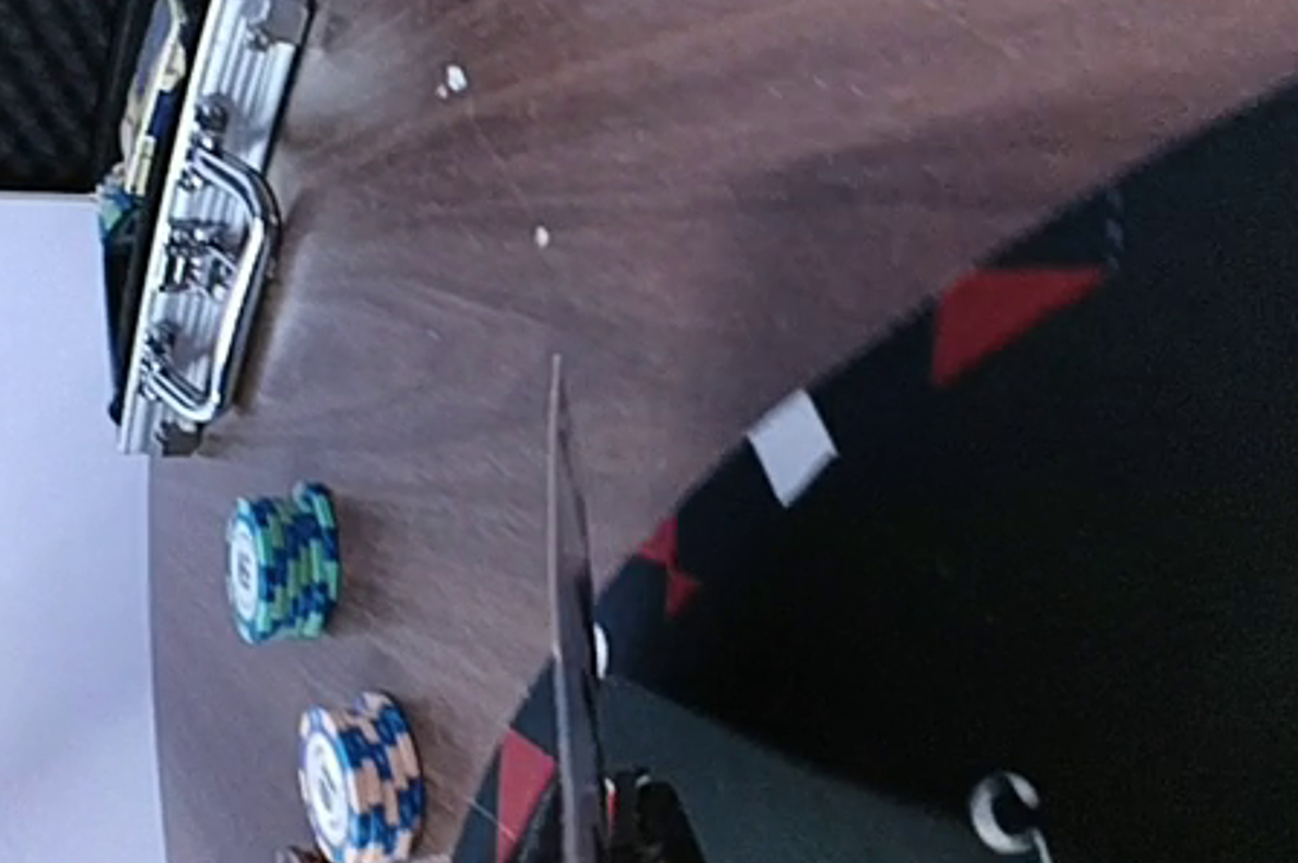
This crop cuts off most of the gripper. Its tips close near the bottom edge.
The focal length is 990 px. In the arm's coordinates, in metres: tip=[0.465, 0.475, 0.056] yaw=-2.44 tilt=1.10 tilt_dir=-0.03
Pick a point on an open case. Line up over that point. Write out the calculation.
Open case: at (195, 189)
Going straight down, the gripper lands at: (827, 768)
Offset right in the picture ≈ -0.237 m
Offset up in the picture ≈ 0.140 m
Picture right, in the arm's axes = (cos(yaw), sin(yaw)) = (cos(-2.44), sin(-2.44)) = (-0.764, -0.645)
Picture up, in the arm's axes = (-sin(yaw), cos(yaw)) = (0.645, -0.764)
Move = offset right · picture right + offset up · picture up = -0.237 · (-0.764, -0.645) + 0.140 · (0.645, -0.764) = (0.271, 0.046) m
Goal = tip + move = (0.465, 0.475) + (0.271, 0.046) = (0.736, 0.521) m
Length of the move = √(0.271² + 0.046²) = 0.275 m
Lined up already (within 0.02 m)? 0.275 ≥ 0.02, so no
